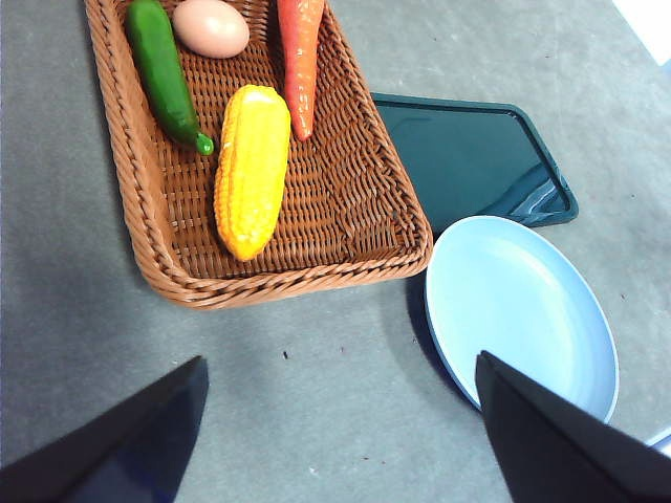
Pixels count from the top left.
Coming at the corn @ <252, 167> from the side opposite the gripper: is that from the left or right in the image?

left

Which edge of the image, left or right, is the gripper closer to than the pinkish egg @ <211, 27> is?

right

